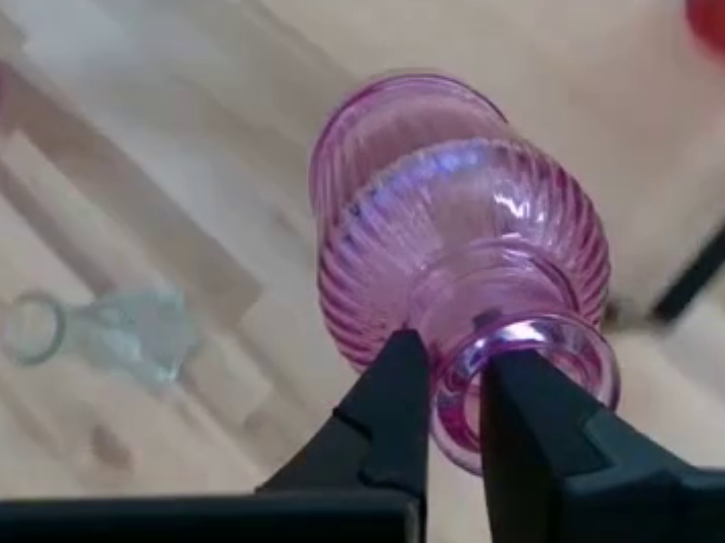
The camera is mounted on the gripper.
What depth does the camera see pixel (260, 325) at?
1. 446 mm 2. 299 mm 3. 664 mm
-> 1
Which has the lower depth value, pixel (630, 264) or the pink vase at (458, 229)?
1. pixel (630, 264) 2. the pink vase at (458, 229)
-> 2
Length of the straight line joining pixel (260, 333) and the pink vase at (458, 229)?
1. 342 mm 2. 77 mm 3. 720 mm 4. 162 mm
-> 1
Is pixel (223, 388) nearer the camera than pixel (511, 348) is?
1. No 2. Yes
-> 1
Check: pixel (3, 464) nearer than 900 mm to camera?
1. No 2. Yes
-> 2
Need depth of pixel (135, 150) from the camera.
1. 479 mm 2. 999 mm 3. 110 mm 4. 229 mm
-> 1
Is the camera more than 970 mm away from pixel (260, 333)?
1. Yes 2. No
-> 2
